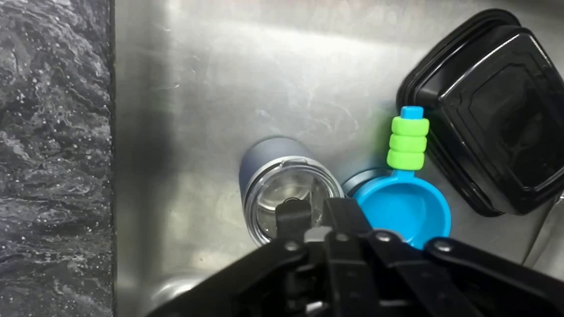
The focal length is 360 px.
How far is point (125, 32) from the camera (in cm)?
34.4
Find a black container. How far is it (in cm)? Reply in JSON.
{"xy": [510, 118], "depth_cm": 36.8}
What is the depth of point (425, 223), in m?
0.441
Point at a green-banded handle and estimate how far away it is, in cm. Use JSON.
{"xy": [408, 143], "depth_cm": 36.9}
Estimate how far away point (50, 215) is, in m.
0.261
